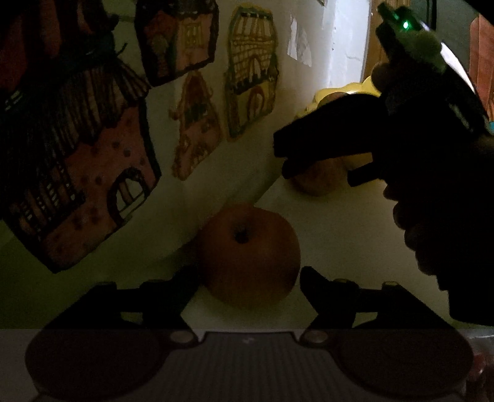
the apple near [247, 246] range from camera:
0.122 metres
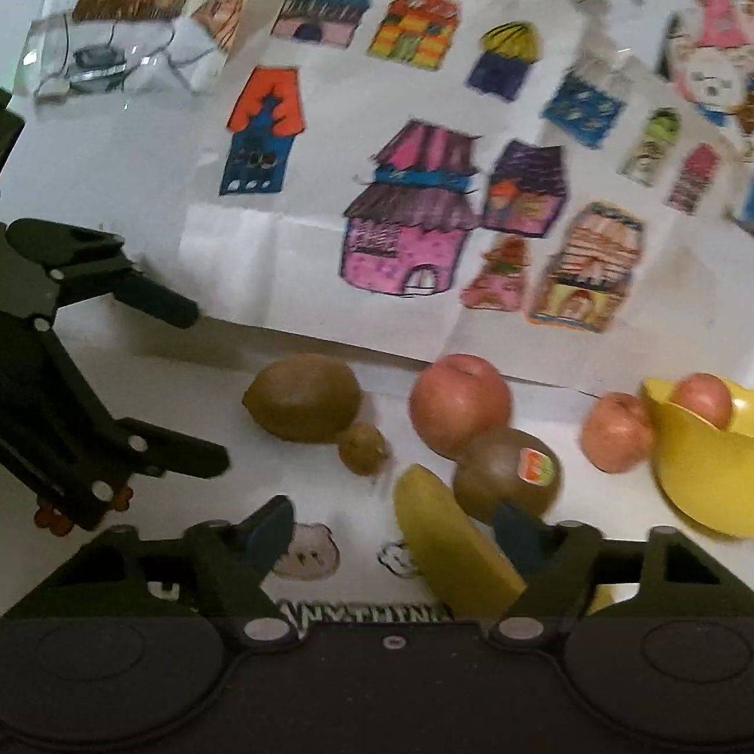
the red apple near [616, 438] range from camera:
0.299 metres
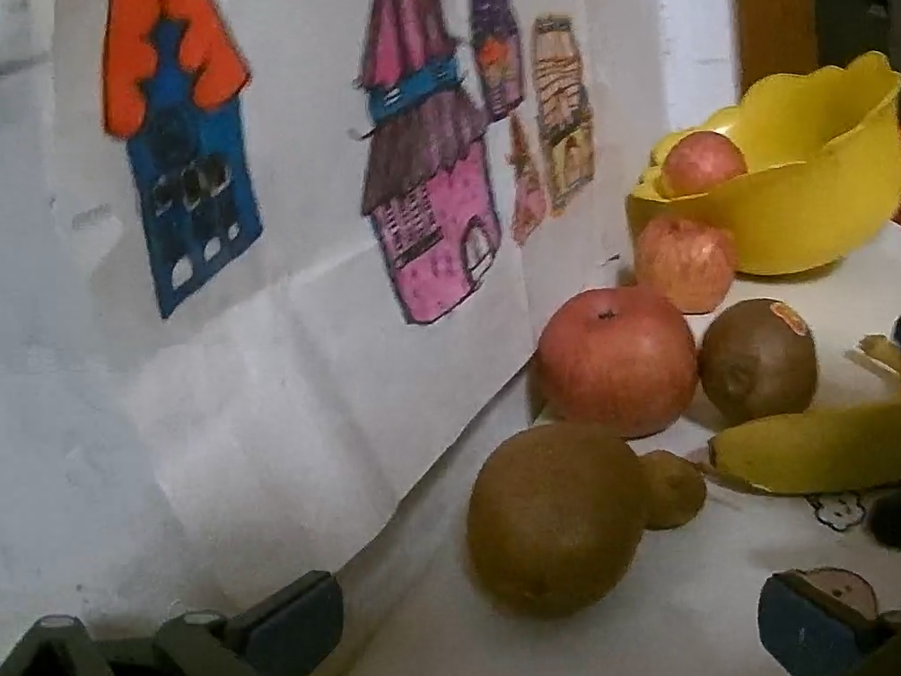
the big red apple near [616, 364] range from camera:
0.261 metres
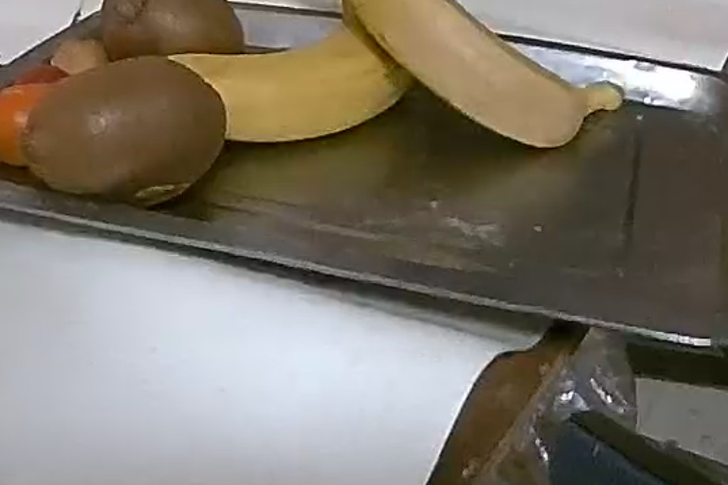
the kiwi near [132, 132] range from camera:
0.309 metres
